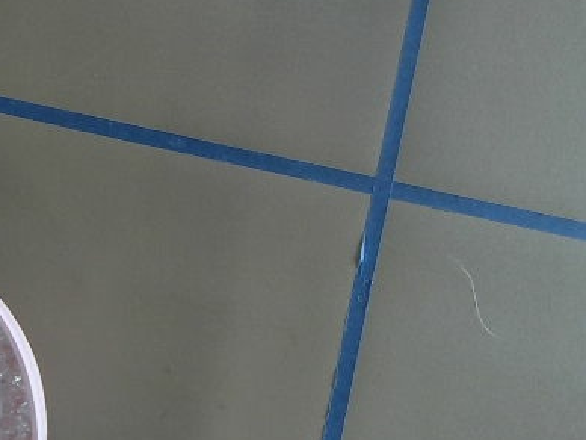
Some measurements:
The camera is separated from the point at <246, 343> by 39.4 cm.
The point at <280, 64> sits 40.8 cm from the camera.
From the viewpoint of this photo, the point at <91, 263> is 39.1 cm away.
The point at <361, 357> sits 39.8 cm from the camera.
The point at <405, 144> has a depth from the camera of 40.9 cm.
The point at <215, 148> appears at a camera distance of 40.1 cm.
The point at <86, 50> has a depth from the camera of 40.1 cm.
